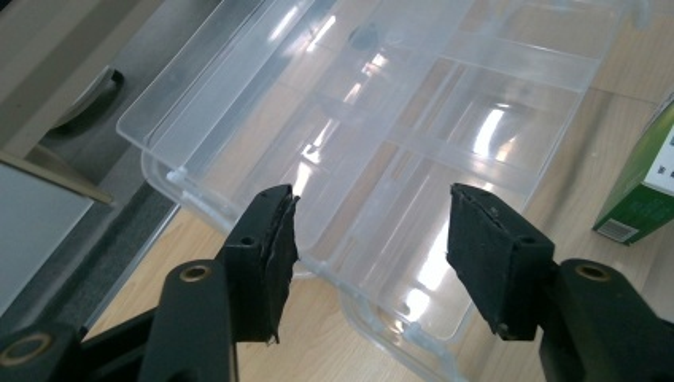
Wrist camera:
[request] what depth is the spot at pixel x=81, y=56 at
[reply] Roughly 108.9 cm
[request] So how far is the spot at pixel x=434, y=274 from the spot at pixel x=127, y=298?
[reply] Roughly 34.7 cm
[request] The spot at pixel x=434, y=274 — depth?
[reply] Roughly 31.4 cm
[request] I'd like to know which is nearer the camera: the spot at pixel x=88, y=137 or the spot at pixel x=127, y=298.
[reply] The spot at pixel x=127, y=298
[request] Out of the spot at pixel x=301, y=323 and the spot at pixel x=558, y=333, which one is the farther away?
[reply] The spot at pixel x=301, y=323
[request] The spot at pixel x=301, y=323 is how far from the spot at pixel x=372, y=311?
[reply] Roughly 7.1 cm
[request] What's the camera depth reading for the spot at pixel x=372, y=311?
[reply] Roughly 31.7 cm
